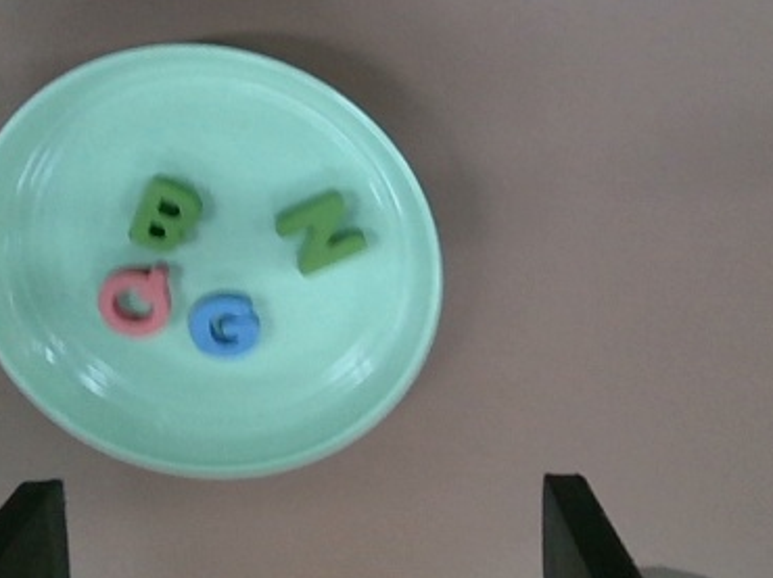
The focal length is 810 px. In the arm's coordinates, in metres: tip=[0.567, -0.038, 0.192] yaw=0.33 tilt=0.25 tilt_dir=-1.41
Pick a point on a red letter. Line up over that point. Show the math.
Red letter: pixel (134, 303)
Going straight down, the gripper lands at: (346, 182)
Offset right in the picture ≈ -0.096 m
Offset up in the picture ≈ -0.058 m
Picture right, in the arm's axes = (cos(yaw), sin(yaw)) = (cos(0.33), sin(0.33)) = (0.946, 0.324)
Picture up, in the arm's axes = (-sin(yaw), cos(yaw)) = (-0.324, 0.946)
Move = offset right · picture right + offset up · picture up = -0.096 · (0.946, 0.324) + (-0.058) · (-0.324, 0.946) = (-0.072, -0.086) m
Target = tip + move = (0.567, -0.038) + (-0.072, -0.086) = (0.495, -0.124) m
Length of the move = √((-0.072)² + (-0.086)²) = 0.112 m
Already lined up (within 0.02 m)? 0.112 ≥ 0.02, so no
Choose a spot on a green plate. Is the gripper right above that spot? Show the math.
Green plate: pixel (19, 320)
Going straight down, the gripper lands at: (346, 182)
Offset right in the picture ≈ -0.144 m
Offset up in the picture ≈ -0.060 m
Picture right, in the arm's axes = (cos(yaw), sin(yaw)) = (cos(0.33), sin(0.33)) = (0.946, 0.324)
Picture up, in the arm's axes = (-sin(yaw), cos(yaw)) = (-0.324, 0.946)
Move = offset right · picture right + offset up · picture up = -0.144 · (0.946, 0.324) + (-0.060) · (-0.324, 0.946) = (-0.117, -0.103) m
Target = tip + move = (0.567, -0.038) + (-0.117, -0.103) = (0.450, -0.141) m
Length of the move = √((-0.117)² + (-0.103)²) = 0.156 m
Lined up (within 0.02 m)? 0.156 ≥ 0.02, so no
